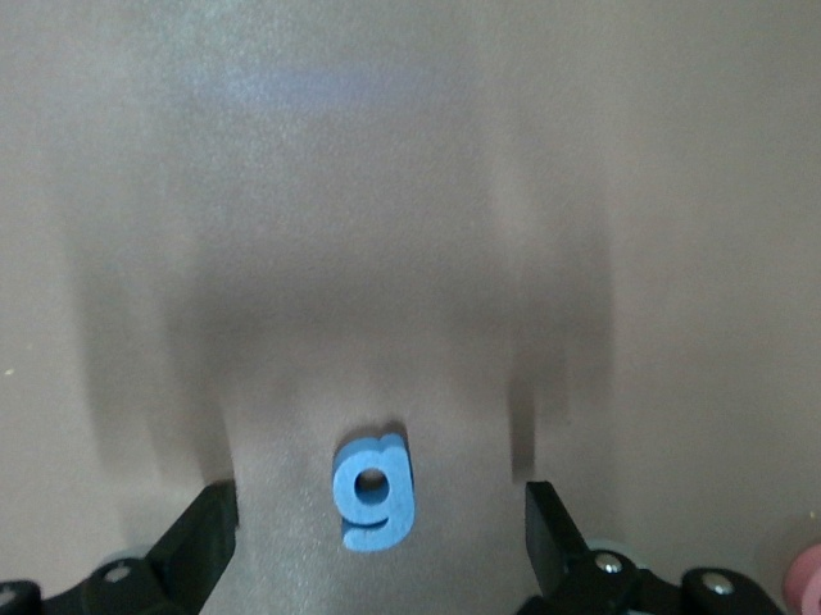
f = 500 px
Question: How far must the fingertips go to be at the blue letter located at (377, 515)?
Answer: 1.7 centimeters

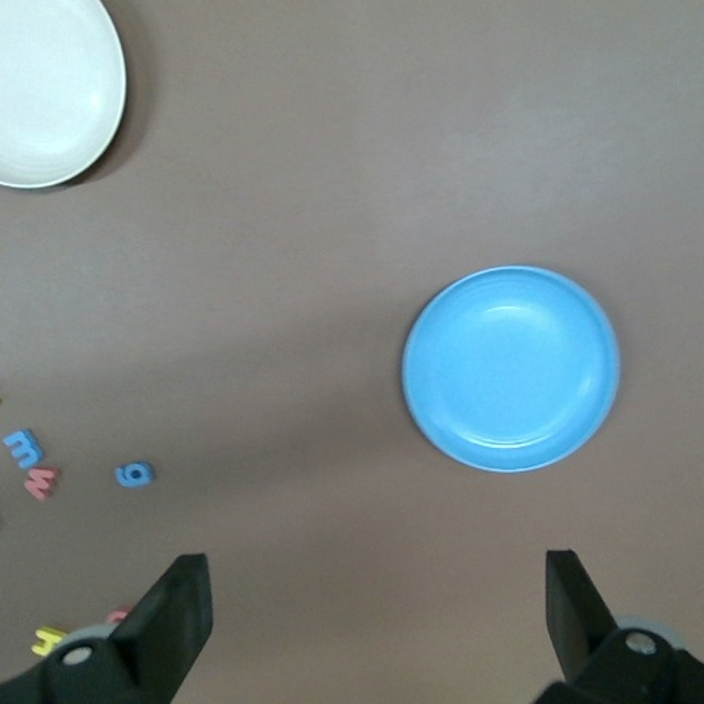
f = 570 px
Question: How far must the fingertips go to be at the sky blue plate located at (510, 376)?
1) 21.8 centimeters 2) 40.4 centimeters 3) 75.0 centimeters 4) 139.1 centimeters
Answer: 2)

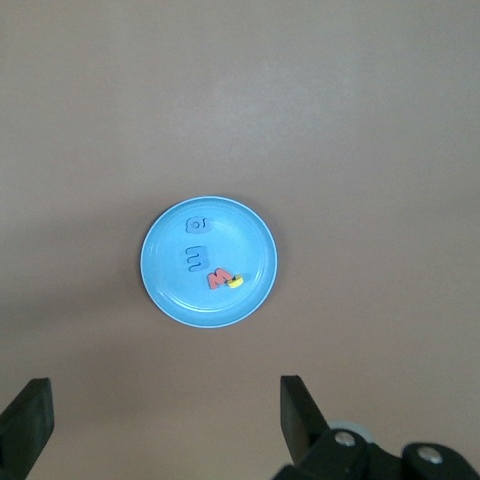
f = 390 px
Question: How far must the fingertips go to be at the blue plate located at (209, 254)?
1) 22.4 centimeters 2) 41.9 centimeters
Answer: 2)

